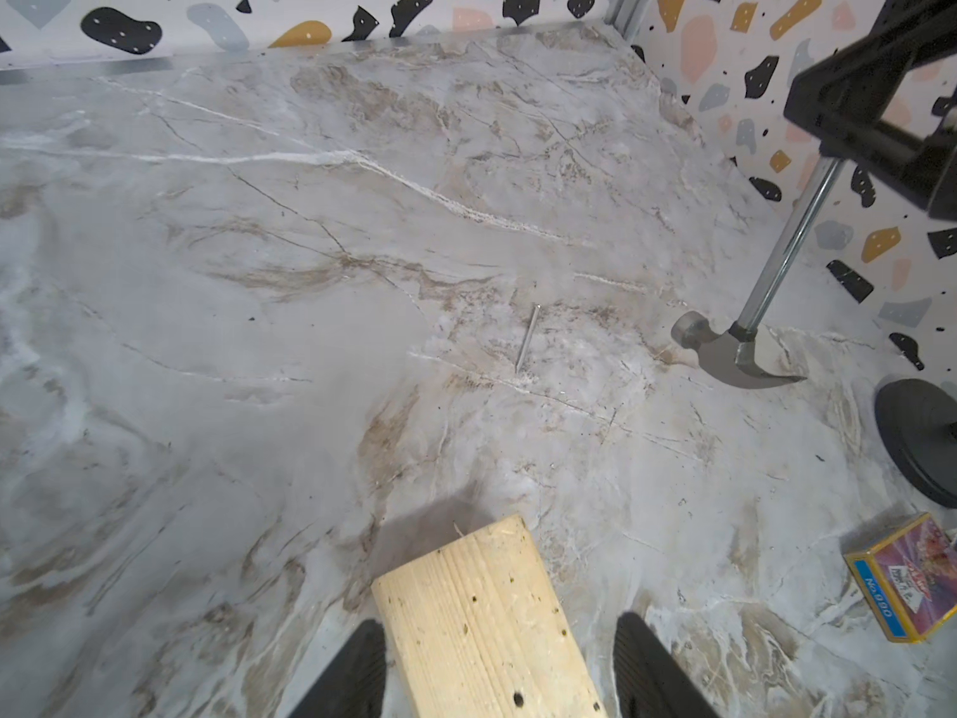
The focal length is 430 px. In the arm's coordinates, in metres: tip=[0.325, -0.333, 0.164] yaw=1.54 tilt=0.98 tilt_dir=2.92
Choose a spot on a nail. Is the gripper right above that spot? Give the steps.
Nail: pixel (528, 336)
Where the gripper would land: (428, 636)
Gap right in the image ≈ 0.064 m
Gap up in the image ≈ 0.186 m
Image right, in the arm's axes = (cos(yaw), sin(yaw)) = (cos(1.54), sin(1.54)) = (0.031, 1.000)
Image up, in the arm's axes = (-sin(yaw), cos(yaw)) = (-1.000, 0.031)
Move = gap right × image right + gap up × image up = 0.064 × (0.031, 1.000) + 0.186 × (-1.000, 0.031) = (-0.184, 0.070) m
New position = tip + move = (0.325, -0.333) + (-0.184, 0.070) = (0.141, -0.263) m
Length of the move = √((-0.184)² + 0.070²) = 0.197 m
Lined up (within 0.02 m)? 0.197 ≥ 0.02, so no
